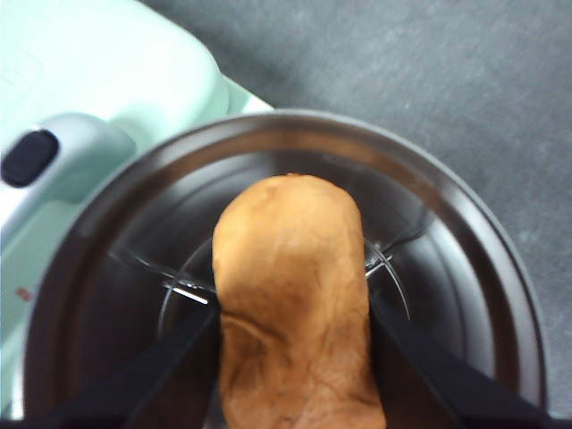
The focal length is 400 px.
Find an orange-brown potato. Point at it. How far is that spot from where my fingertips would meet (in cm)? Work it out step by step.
Where the fingertips would meet: at (296, 309), depth ≈ 12.3 cm
Orange-brown potato: at (289, 239), depth ≈ 11.5 cm
Ahead = object depth - fingertip depth = 11.5 - 12.3 = -0.8 cm
Right of the fingertips ≈ -0.2 cm
Down from the fingertips ≈ -2.2 cm
Straight-line distance = √(ahead² + right² + down²) = √((-0.8)² + (-0.2)² + (-2.2)²) = 2.3 cm
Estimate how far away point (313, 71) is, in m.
0.286
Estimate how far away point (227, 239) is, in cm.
11.9
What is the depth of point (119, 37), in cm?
19.2
